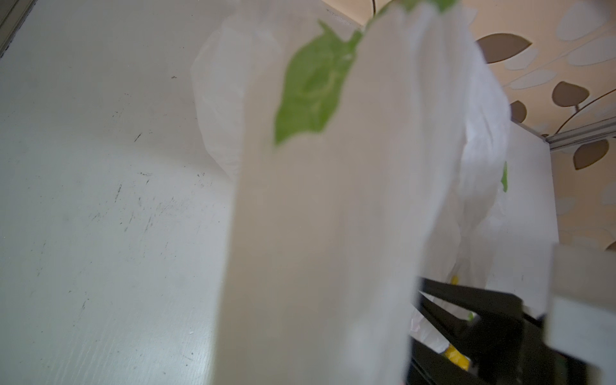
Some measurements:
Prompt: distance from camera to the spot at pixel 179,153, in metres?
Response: 0.283 metres

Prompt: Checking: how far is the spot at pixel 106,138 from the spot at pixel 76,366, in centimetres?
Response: 23.0 centimetres

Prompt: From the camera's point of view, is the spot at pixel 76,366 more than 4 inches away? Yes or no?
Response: yes

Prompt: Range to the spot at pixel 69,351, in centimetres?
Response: 21.7 centimetres

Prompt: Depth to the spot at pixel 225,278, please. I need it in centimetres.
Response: 27.5 centimetres

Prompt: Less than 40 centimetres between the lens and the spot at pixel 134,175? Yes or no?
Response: yes

